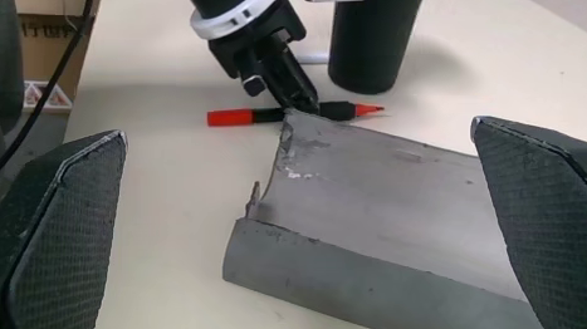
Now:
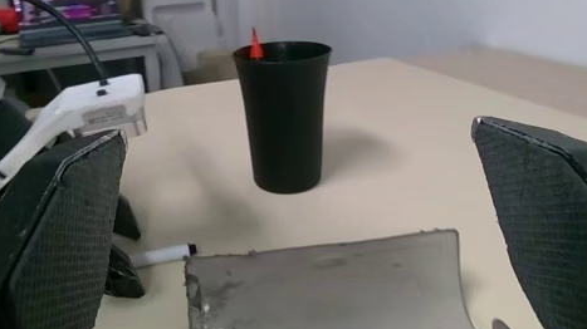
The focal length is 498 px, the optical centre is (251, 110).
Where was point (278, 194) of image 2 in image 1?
[349, 90]
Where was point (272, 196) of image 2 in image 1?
[343, 90]
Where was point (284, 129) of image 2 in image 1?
[373, 30]
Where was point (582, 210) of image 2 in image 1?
on the gripper
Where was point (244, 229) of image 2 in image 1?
hidden
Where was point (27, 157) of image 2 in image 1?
[129, 3]
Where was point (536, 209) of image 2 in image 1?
on the gripper
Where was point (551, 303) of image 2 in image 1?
on the gripper
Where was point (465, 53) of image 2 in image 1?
out of view
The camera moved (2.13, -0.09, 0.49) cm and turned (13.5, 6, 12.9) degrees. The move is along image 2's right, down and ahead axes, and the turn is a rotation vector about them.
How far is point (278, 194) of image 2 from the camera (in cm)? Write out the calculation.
Match in image 1: (349, 90)
Lens distortion: small
With the camera's turn undone = (349, 90) rotated by (-13.5, -6, -12.9) degrees = (303, 191)
Parallax in x = 303 − 278 = 25 px
Pixels from centre = 303 − 251 = 52 px
Depth = (focal length × move right − pixels from centre × move ahead) / parallax = (498 × 2.13 − 52 × 0.49) / 25 = (1060.74 − 25.48) / 25 = 1035.26 / 25 = 41.4 cm
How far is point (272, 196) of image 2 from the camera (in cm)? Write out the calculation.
Match in image 1: (343, 90)
Lens distortion: small
With the camera's turn undone = (343, 90) rotated by (-13.5, -6, -12.9) degrees = (297, 193)
Parallax in x = 297 − 272 = 25 px
Pixels from centre = 297 − 251 = 46 px
Depth = (focal length × move right − pixels from centre × move ahead) / parallax = (498 × 2.13 − 46 × 0.49) / 25 = (1060.74 − 22.54) / 25 = 1038.2 / 25 = 41.5 cm
